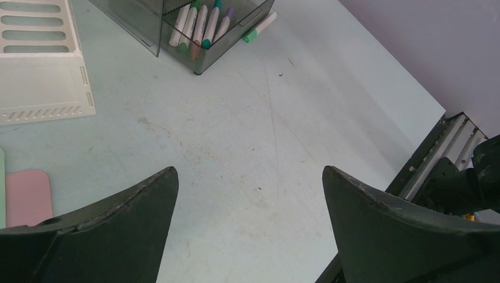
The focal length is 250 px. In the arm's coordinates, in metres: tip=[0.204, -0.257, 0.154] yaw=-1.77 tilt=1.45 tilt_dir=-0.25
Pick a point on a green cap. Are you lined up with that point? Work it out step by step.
Green cap: at (249, 38)
Where the gripper would land if lowered vertically: (198, 228)
Error right in the image ≈ 0.049 m
Error up in the image ≈ 0.317 m
Image right, in the arm's axes = (cos(yaw), sin(yaw)) = (cos(-1.77), sin(-1.77)) = (-0.198, -0.980)
Image up, in the arm's axes = (-sin(yaw), cos(yaw)) = (0.980, -0.198)
Move = error right × image right + error up × image up = 0.049 × (-0.198, -0.980) + 0.317 × (0.980, -0.198) = (0.301, -0.111) m
New position = tip + move = (0.204, -0.257) + (0.301, -0.111) = (0.505, -0.368) m
Distance to move = √(0.301² + (-0.111)²) = 0.321 m
Lined up (within 0.02 m)? 0.321 ≥ 0.02, so no
